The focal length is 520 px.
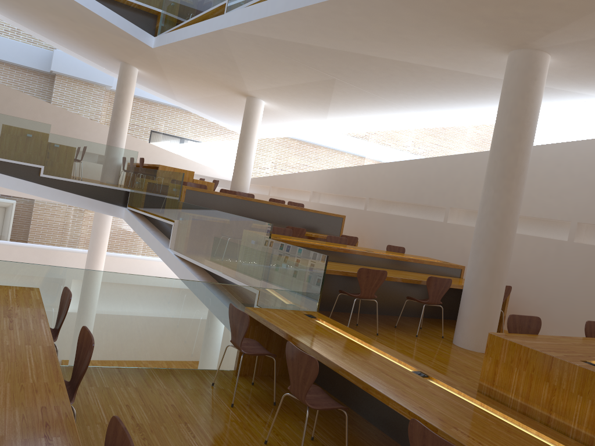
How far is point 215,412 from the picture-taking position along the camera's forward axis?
12.0ft

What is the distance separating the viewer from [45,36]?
519 inches

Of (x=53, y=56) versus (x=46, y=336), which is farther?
(x=53, y=56)

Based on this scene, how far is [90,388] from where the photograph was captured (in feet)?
12.1

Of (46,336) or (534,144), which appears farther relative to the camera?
(534,144)

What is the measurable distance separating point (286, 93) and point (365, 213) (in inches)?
115

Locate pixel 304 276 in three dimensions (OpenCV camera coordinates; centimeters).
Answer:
(7, 54, 516)

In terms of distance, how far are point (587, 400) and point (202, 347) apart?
2941 millimetres

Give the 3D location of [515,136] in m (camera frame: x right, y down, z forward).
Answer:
(2.31, -0.92, 5.45)

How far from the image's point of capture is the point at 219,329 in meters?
4.51

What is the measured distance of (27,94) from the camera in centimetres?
1325

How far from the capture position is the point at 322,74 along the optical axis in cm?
844

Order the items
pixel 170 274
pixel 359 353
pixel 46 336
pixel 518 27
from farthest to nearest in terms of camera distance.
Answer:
pixel 170 274, pixel 518 27, pixel 359 353, pixel 46 336

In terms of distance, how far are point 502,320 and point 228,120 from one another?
35.4 ft

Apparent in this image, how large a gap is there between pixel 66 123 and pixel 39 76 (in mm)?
1336

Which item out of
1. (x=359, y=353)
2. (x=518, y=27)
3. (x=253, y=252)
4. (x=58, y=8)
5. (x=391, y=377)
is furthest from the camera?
(x=58, y=8)

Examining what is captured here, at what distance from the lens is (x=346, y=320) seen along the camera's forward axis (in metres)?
5.89

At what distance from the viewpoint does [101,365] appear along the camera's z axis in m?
4.12

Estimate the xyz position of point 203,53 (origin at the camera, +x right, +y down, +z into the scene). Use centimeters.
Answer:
(-168, -304, 922)

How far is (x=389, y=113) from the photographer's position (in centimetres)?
979

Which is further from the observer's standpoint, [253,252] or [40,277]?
[253,252]

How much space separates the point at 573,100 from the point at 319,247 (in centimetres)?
397

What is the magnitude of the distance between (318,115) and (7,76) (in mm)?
8024
